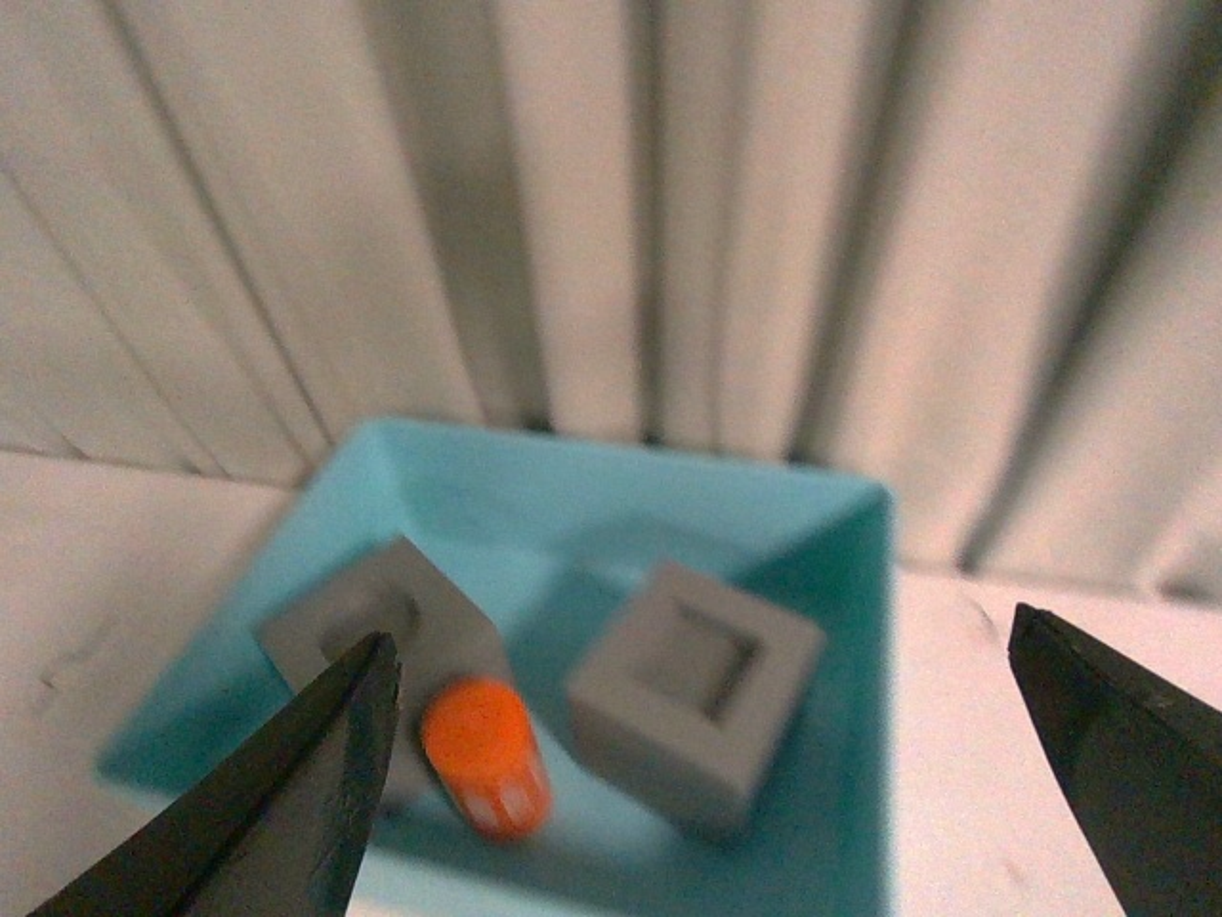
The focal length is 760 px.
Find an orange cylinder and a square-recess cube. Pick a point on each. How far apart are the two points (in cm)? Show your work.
Orange cylinder: pixel (478, 734), depth ~ 32.6 cm
Square-recess cube: pixel (684, 696), depth ~ 34.0 cm
Offset across the image ~ 9.1 cm
Depth offset = 34.0 - 32.6 = 1.4 cm
Total distance = sqrt(offset across the image**2 + depth offset**2) = sqrt(9.1**2 + 1.4**2) = 9.2 cm
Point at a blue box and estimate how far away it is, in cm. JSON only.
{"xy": [548, 526], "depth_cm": 48.0}
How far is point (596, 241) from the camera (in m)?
0.357
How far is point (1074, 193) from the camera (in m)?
0.297
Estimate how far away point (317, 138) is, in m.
0.351
